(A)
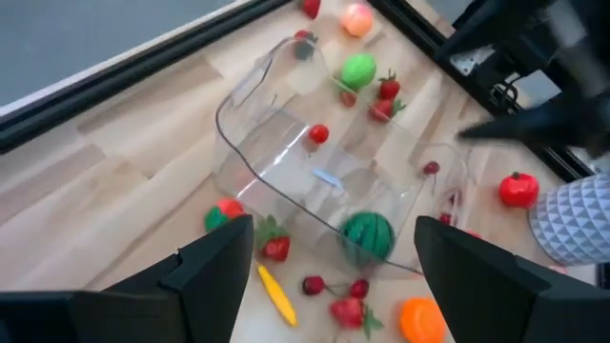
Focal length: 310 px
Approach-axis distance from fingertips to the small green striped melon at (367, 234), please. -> 20.2 centimeters
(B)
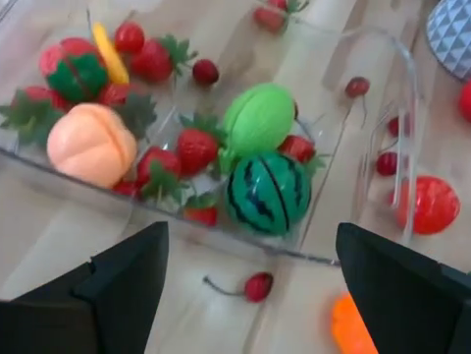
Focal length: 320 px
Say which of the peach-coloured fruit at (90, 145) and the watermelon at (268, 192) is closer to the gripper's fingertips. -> the watermelon
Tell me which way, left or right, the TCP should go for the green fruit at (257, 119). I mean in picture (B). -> right
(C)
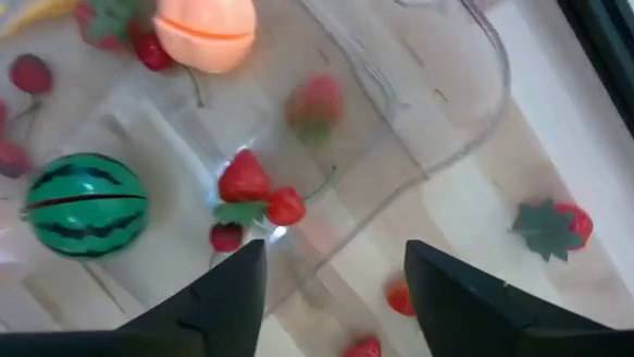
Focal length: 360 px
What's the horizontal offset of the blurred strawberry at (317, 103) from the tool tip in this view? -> left 0.7 centimeters
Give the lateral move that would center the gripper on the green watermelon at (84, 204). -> left 12.8 centimeters
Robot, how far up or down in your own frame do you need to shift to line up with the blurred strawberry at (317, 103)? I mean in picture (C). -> up 3.0 centimeters
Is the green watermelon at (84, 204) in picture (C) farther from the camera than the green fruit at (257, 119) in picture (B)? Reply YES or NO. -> NO
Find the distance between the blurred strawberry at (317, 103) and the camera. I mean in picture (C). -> 23.2 centimeters
